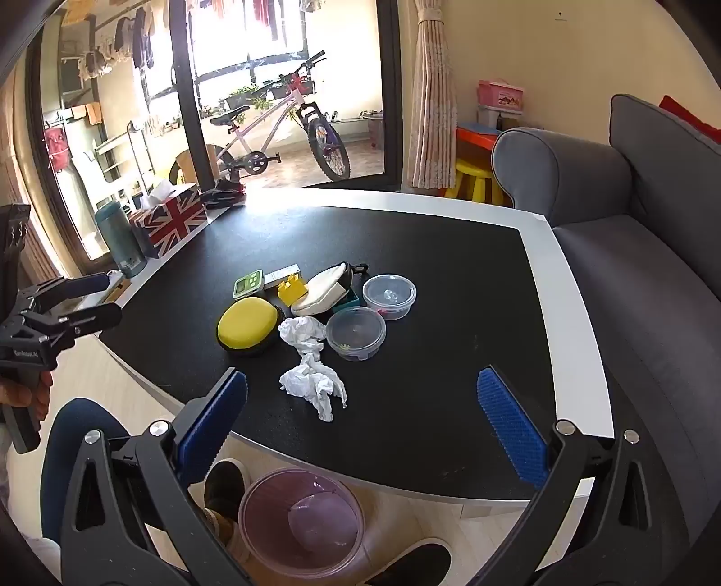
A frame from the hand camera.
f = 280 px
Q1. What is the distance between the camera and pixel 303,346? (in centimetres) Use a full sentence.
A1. The distance from the camera to pixel 303,346 is 27.0 centimetres.

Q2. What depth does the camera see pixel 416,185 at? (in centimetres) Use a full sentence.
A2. In camera coordinates, pixel 416,185 has a depth of 138.8 centimetres.

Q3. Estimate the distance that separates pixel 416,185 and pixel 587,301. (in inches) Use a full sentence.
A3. A straight line from pixel 416,185 to pixel 587,301 would be 46.8 inches long.

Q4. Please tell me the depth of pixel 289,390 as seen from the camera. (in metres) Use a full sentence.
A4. Seen from the camera, pixel 289,390 lies at a depth of 0.231 metres.

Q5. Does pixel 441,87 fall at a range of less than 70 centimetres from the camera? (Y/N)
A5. N

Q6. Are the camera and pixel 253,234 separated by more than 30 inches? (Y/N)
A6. N

